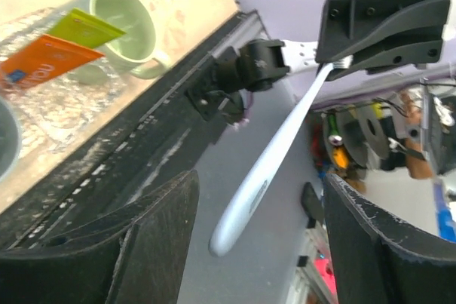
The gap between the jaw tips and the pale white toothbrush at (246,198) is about 1.6 centimetres.
